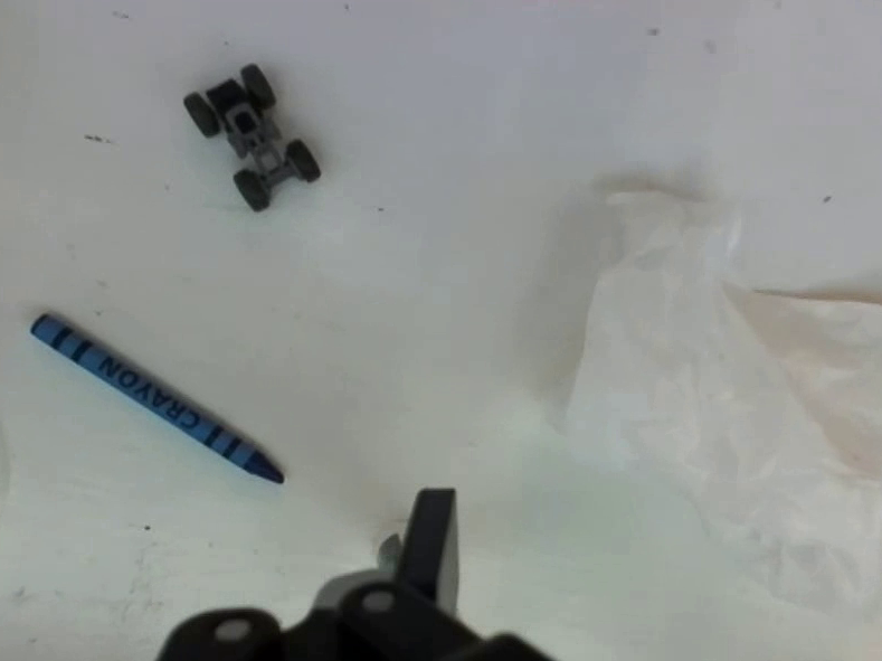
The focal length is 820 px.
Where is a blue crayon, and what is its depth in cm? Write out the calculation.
Position in the image: (154, 396)
Edges: (36, 321), (283, 478)
Size in the image = √((283 - 36)² + (478 - 321)²) = 293 px
True size ≈ 8.6 cm
Distance from the camera = focal length × true size / size in the image = 820 × 8.6 / 293 = 24.1 cm
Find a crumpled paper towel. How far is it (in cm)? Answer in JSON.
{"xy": [666, 370], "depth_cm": 25.9}
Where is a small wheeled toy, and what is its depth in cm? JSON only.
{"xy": [253, 138], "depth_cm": 24.8}
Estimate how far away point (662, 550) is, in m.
0.308
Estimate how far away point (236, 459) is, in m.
0.262
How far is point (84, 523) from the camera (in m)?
0.261
